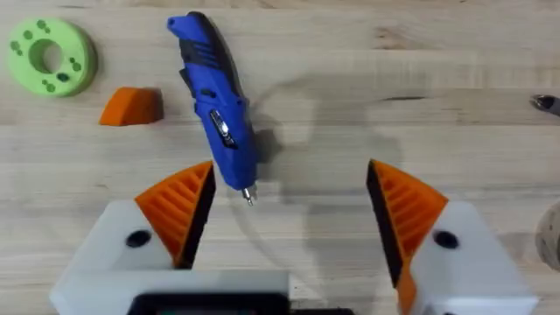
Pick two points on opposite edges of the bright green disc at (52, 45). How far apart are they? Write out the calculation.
Actual size ≈ 8.5 cm
Opposite edges: (52, 17), (52, 95)
Size in the image = 95 - 17 = 78 px
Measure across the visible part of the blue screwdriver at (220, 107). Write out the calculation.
Actual size ≈ 5.8 cm
Opposite edges: (197, 116), (246, 98)
Size in the image = √((246 - 197)² + (116 - 98)²) = 52 px
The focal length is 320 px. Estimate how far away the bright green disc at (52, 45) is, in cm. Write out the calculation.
Distance = focal length × actual size / size in the image = 320 × 8.5 / 78 = 34.9 cm
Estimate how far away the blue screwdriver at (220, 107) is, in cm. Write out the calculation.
Distance = focal length × actual size / size in the image = 320 × 5.8 / 52 = 35.7 cm
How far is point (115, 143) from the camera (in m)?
0.389
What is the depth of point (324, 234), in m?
0.412
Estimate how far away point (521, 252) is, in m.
0.423
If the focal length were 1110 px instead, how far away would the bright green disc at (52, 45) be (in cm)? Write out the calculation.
Distance = focal length × actual size / size in the image = 1110 × 8.5 / 78 = 121.0 cm
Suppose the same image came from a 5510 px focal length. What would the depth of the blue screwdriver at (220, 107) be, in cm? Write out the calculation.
Distance = focal length × actual size / size in the image = 5510 × 5.8 / 52 = 614.6 cm
